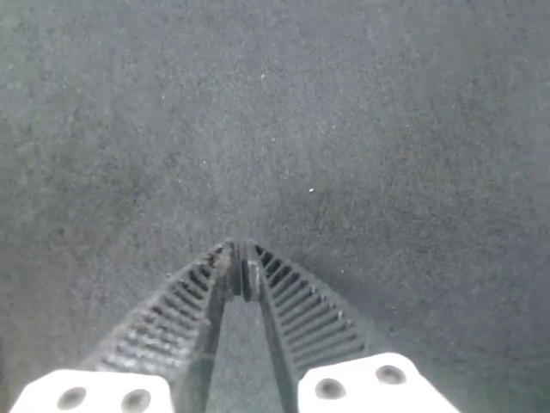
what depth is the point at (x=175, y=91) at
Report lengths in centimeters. Maybe 14.7 centimeters.
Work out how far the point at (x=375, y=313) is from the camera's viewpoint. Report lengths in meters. 0.140 meters from the camera.
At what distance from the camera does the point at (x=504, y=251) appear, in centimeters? 13.9 centimeters.
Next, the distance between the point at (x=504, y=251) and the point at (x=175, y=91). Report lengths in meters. Approximately 0.132 meters.
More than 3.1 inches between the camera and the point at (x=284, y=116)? Yes
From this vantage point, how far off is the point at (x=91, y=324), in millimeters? Maybe 146 millimeters.
